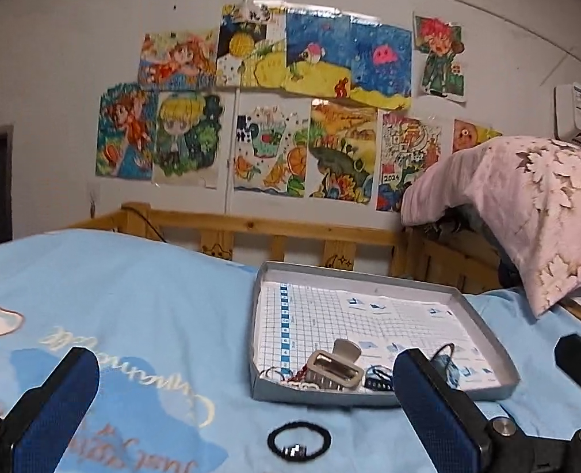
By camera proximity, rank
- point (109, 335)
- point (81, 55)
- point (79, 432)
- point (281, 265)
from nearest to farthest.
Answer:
point (79, 432) → point (109, 335) → point (281, 265) → point (81, 55)

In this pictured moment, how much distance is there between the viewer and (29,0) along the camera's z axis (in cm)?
104.2

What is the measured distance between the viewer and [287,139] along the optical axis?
1.247 metres

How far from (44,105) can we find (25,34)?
416 millimetres

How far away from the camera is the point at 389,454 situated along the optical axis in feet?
0.889

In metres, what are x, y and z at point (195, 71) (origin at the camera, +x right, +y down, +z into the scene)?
(-0.334, -0.616, 1.180)

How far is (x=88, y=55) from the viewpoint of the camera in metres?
1.133

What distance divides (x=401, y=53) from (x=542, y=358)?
3.920 ft

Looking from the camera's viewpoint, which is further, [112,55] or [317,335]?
[112,55]

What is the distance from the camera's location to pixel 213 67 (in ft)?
3.878

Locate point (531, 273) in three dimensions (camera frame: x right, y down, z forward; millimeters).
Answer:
(446, 61, 539)

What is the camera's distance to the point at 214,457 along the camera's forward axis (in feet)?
0.801

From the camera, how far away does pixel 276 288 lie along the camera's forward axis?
530 mm

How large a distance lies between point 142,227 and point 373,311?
0.936 meters

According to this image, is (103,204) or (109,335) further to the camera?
(103,204)

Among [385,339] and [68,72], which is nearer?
[385,339]

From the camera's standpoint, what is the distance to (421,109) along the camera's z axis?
4.107ft

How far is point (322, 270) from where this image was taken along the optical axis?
55.0cm

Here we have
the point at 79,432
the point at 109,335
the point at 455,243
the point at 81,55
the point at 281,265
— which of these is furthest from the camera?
the point at 81,55

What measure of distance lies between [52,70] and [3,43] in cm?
40.9

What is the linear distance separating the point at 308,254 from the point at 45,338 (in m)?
1.065

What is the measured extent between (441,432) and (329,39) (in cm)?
136.8

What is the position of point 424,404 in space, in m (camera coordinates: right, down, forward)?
(0.039, 0.046, 0.086)
